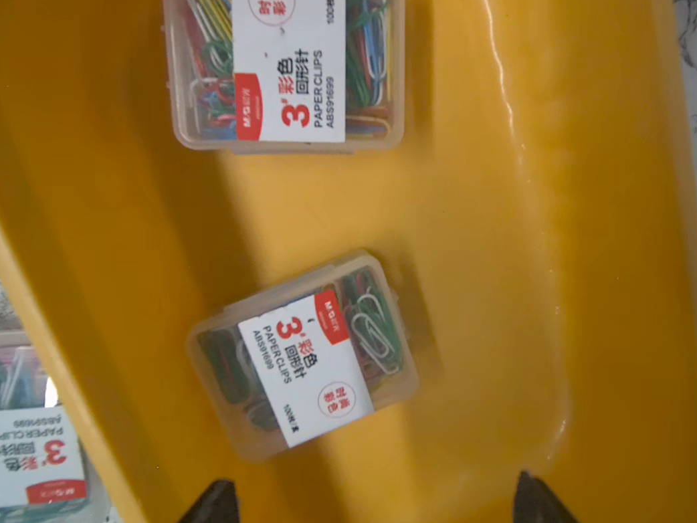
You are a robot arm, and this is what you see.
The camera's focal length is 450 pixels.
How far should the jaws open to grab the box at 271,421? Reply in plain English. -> The breadth of the box at 271,421 is about 6.9 centimetres.
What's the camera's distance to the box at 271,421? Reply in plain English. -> Measured from the camera, the box at 271,421 is 15.6 centimetres away.
